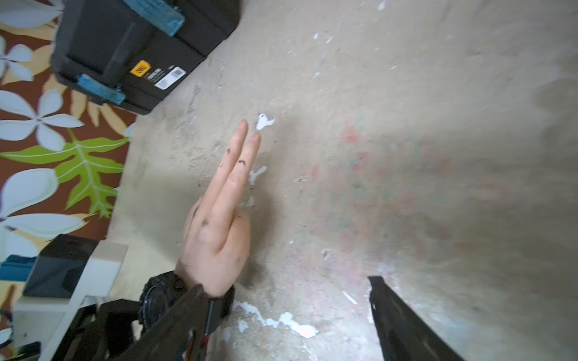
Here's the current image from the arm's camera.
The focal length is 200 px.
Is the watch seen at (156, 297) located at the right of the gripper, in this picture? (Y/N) N.
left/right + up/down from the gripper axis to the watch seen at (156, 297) Left 115 millimetres / down 76 millimetres.
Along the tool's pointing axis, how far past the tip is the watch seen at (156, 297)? Approx. 52 millimetres.
